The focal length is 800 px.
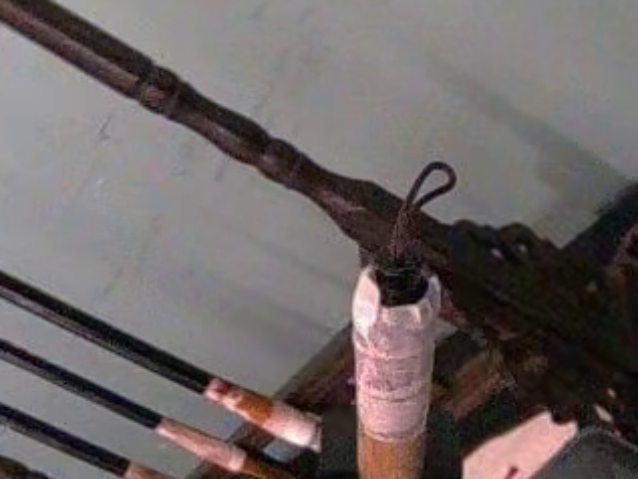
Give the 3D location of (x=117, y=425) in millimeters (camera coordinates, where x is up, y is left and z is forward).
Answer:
(-139, 151, 615)

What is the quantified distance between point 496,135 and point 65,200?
238 mm

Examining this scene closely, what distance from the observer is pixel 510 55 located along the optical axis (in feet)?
1.082

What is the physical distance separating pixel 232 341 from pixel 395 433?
37.2 cm

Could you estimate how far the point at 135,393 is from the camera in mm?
572

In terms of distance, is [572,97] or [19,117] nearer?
[572,97]

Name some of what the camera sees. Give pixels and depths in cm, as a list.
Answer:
- handle (395, 451): 15.1 cm

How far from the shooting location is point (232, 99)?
1.223ft

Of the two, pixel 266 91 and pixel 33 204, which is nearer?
pixel 266 91

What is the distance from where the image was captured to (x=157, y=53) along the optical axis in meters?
0.360

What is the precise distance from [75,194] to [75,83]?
7.8 centimetres

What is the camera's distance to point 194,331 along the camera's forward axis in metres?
0.511

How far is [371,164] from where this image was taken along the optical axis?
0.387 m

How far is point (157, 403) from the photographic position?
0.576 m

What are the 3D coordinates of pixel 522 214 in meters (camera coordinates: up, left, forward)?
(0.013, -0.102, 0.392)

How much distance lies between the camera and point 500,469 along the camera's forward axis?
0.349 m

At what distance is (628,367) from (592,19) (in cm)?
14.0

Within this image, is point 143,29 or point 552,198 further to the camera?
point 552,198
